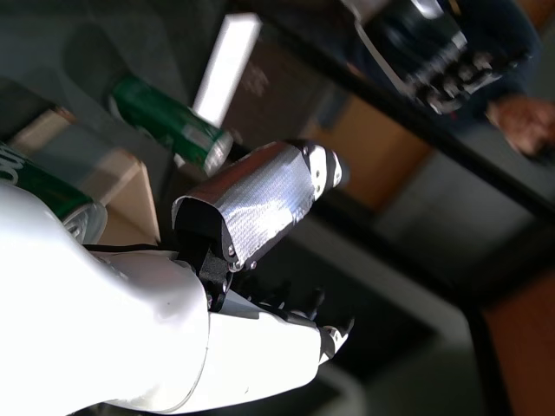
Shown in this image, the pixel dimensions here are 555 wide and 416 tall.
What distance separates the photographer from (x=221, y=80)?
2.094 ft

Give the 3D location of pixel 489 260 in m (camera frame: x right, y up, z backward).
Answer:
(1.510, -0.358, -2.434)

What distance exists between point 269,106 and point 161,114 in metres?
1.706

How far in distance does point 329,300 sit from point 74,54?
2.601m

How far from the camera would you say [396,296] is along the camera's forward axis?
7.697 ft

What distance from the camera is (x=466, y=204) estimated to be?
2.271 m

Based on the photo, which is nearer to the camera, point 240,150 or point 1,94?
point 1,94

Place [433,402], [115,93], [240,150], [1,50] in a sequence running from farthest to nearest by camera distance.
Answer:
1. [433,402]
2. [240,150]
3. [115,93]
4. [1,50]

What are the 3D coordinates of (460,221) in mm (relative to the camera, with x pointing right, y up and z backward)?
(1245, -73, -2342)

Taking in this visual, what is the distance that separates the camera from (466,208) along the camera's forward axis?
2.285 metres

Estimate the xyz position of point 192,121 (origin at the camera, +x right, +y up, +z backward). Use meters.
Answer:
(-0.093, 0.094, -0.357)

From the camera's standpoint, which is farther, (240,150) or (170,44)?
(240,150)

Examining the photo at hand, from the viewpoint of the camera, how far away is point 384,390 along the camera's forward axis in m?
2.967

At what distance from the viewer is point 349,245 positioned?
2260mm

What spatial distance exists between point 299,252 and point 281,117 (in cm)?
102.7

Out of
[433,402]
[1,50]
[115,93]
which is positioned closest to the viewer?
[1,50]

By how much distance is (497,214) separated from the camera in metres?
2.248

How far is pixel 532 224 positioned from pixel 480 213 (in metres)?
0.326

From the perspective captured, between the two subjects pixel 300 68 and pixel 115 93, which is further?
pixel 300 68

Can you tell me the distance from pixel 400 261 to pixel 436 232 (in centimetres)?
185.2

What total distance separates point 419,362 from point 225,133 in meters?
2.919

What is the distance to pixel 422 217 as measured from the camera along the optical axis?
7.885 feet

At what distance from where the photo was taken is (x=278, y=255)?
2619 mm
